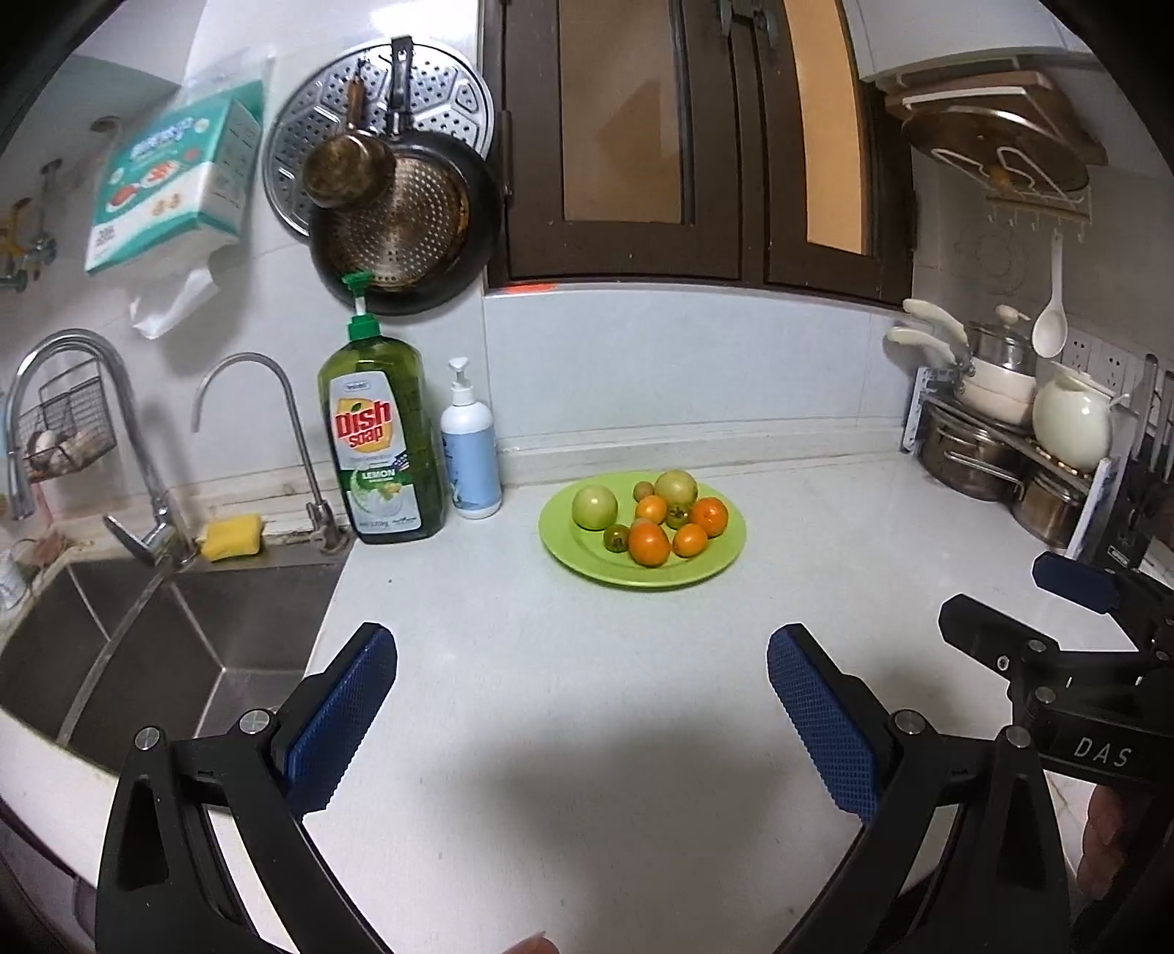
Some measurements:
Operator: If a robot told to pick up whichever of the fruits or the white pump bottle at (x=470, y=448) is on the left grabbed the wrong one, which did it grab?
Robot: the fruits
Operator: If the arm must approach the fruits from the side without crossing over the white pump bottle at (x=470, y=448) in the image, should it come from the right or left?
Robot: right
